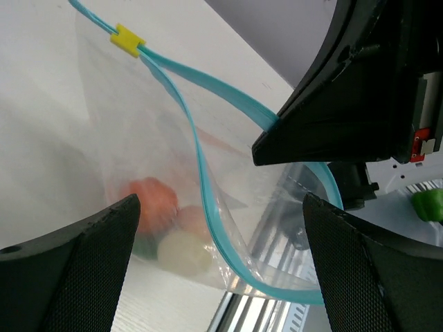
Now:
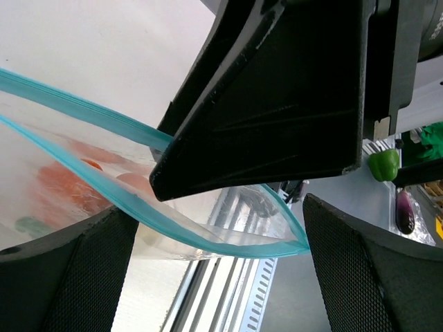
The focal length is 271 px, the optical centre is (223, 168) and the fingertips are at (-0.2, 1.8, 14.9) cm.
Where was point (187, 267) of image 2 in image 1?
[221, 299]
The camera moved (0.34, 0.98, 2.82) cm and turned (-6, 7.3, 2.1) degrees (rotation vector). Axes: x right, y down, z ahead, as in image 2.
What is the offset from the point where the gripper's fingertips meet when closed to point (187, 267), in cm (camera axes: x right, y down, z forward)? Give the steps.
Match in image 1: (221, 299)
Lens distortion: small
Without the rotation = (221, 299) rotated by (6, -7.3, -2.1) degrees = (191, 267)
Parallax in x = 191 − 187 = 4 px, too small to triangulate
Depth ≈ 38.2 cm
Right of the camera ≈ -5.2 cm
Down from the camera ≈ 14.1 cm
From the fingertips = (right, down, depth) − fingertips = (-5.2, 14.1, 38.2) − (-0.2, 1.8, 14.9) = (-5.0, 12.3, 23.3) cm
Between the fingers? no
